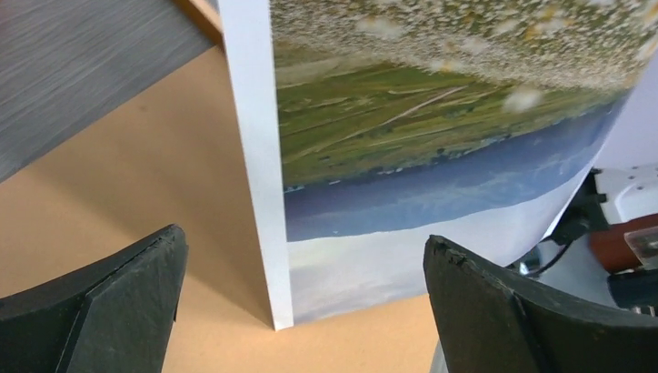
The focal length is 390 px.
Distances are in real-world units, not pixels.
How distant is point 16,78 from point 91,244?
136mm

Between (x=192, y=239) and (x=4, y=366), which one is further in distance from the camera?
(x=192, y=239)

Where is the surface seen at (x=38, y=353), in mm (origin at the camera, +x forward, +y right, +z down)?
(65, -50, 29)

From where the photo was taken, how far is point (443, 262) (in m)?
0.13

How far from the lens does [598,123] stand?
0.24 meters

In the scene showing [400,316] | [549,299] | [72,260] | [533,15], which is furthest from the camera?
[400,316]

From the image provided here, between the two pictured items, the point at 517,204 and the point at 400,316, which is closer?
the point at 517,204

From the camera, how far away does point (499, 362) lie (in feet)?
0.29

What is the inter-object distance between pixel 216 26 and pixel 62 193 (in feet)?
0.74

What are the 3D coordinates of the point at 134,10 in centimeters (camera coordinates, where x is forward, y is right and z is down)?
(36.4, -18.4, -16.6)

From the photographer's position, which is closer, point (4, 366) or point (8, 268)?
point (4, 366)

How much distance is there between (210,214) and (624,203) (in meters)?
0.51

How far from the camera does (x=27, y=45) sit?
11.56 inches

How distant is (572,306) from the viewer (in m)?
0.08

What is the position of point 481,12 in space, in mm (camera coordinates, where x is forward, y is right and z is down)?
(159, 61, -69)

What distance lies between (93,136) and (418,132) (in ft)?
0.82

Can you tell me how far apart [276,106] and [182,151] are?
0.21 m

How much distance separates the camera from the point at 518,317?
0.08m

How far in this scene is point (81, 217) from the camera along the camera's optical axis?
0.896ft

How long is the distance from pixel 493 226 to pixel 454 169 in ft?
0.30

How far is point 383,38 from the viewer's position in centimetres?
15.3

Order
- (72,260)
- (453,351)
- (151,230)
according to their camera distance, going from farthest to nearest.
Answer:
(151,230) > (72,260) > (453,351)

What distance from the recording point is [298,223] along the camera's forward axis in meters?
0.22
